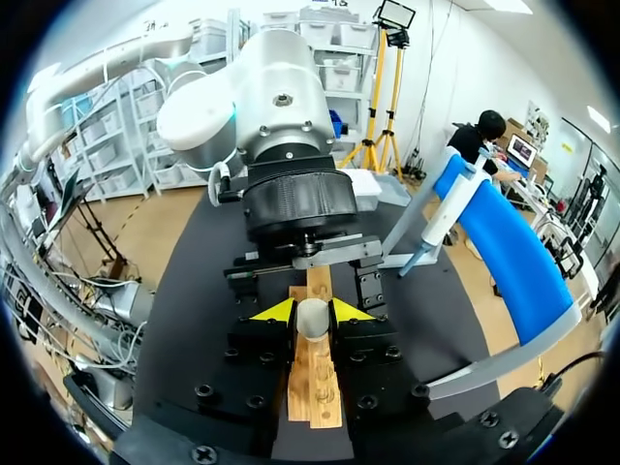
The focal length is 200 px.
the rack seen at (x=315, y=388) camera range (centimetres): 17.9
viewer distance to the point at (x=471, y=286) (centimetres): 119.1
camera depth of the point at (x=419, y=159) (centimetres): 235.4
